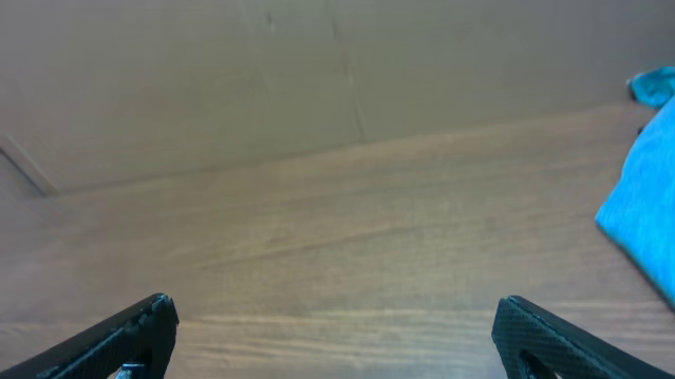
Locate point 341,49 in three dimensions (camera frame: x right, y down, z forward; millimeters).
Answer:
(7, -228, 553)

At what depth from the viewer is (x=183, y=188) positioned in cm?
68.8

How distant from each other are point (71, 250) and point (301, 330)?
504mm

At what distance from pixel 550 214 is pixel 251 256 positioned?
354 millimetres

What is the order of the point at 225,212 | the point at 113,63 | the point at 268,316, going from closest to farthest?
the point at 268,316
the point at 225,212
the point at 113,63

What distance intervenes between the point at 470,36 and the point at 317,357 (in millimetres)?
487

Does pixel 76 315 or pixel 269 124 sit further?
pixel 269 124

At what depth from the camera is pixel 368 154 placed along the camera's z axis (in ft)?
1.965

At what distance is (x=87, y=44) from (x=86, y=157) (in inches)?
10.93

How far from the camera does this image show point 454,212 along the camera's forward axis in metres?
0.413

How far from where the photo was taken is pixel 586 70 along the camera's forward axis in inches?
20.35

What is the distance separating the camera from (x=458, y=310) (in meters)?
0.301

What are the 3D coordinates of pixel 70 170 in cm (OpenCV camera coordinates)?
(-63.9, -4.5, 80.7)

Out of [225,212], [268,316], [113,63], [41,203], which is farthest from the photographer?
[41,203]

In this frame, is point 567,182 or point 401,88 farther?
point 401,88

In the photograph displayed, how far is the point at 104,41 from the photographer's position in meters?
0.605

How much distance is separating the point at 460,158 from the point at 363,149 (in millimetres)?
177

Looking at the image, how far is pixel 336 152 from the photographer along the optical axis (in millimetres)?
639

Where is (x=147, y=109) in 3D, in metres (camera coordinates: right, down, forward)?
(-0.378, -0.160, 0.673)

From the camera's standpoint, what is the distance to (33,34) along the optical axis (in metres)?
0.617

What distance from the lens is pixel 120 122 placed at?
0.702 m

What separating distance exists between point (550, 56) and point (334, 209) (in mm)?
400
